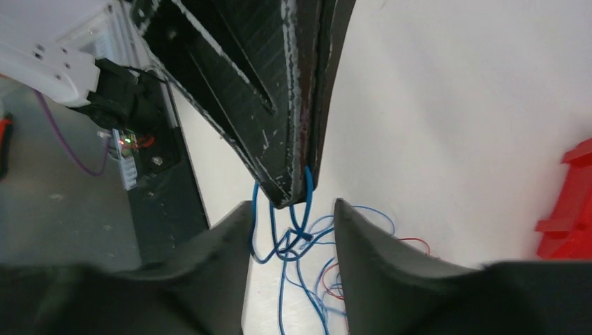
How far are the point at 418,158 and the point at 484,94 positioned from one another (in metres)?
0.12

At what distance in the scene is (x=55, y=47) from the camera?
38.0 cm

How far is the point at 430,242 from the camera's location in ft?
1.25

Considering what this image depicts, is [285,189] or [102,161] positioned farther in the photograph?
[102,161]

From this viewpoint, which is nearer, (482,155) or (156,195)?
(482,155)

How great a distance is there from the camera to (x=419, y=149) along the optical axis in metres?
0.41

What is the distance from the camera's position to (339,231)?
0.430ft

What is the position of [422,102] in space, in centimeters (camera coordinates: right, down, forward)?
(18.3, -9.4, 41.9)

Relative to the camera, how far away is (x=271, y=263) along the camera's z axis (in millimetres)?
430

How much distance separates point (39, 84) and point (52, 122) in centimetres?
31.4

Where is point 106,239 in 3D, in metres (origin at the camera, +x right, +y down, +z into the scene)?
(-0.325, 0.122, 0.521)

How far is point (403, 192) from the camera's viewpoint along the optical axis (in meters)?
0.40

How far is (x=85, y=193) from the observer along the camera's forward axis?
55.6 cm

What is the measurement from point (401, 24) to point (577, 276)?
0.50m

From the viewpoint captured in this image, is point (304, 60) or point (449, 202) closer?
point (304, 60)

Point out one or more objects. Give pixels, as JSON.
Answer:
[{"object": "blue cable", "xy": [297, 237]}]

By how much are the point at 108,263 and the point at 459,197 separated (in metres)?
0.56

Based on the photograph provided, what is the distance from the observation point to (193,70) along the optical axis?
0.345 feet
